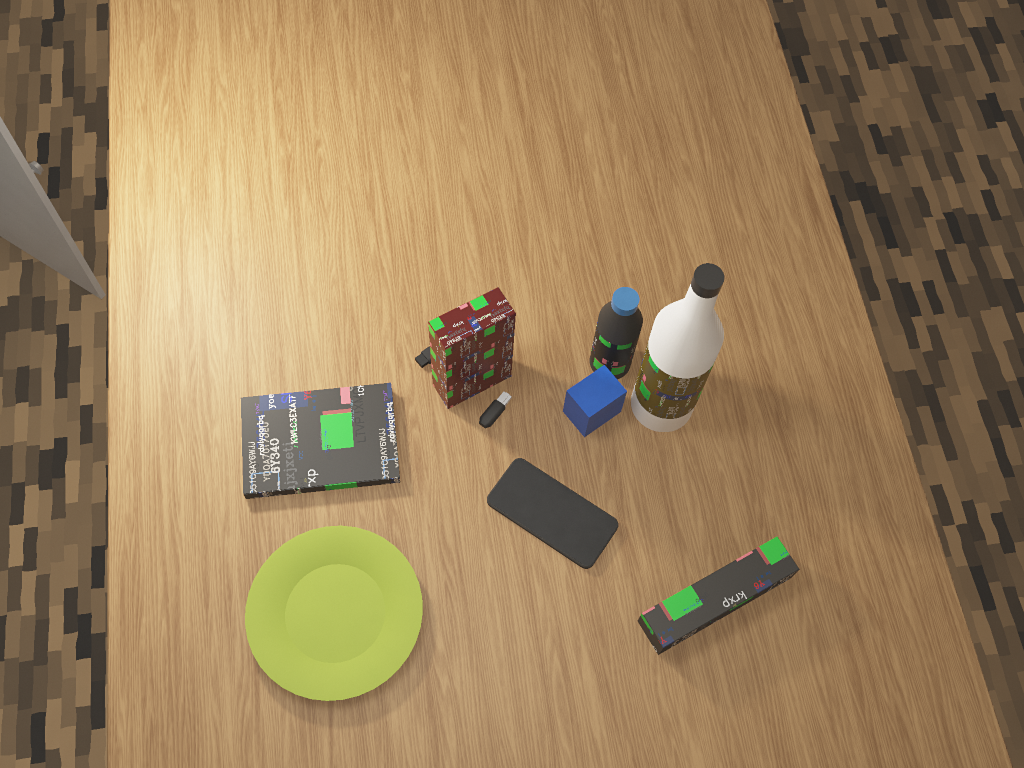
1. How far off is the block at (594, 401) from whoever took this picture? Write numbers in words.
Four feet
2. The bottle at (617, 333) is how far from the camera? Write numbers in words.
Four feet
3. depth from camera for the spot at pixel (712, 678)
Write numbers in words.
Four feet
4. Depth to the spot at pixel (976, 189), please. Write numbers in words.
Nine feet
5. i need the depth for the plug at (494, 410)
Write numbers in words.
Four feet
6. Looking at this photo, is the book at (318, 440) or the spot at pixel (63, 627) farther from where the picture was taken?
The spot at pixel (63, 627)
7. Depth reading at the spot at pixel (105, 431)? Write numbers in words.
Eight feet
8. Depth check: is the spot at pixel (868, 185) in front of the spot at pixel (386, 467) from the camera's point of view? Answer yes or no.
No
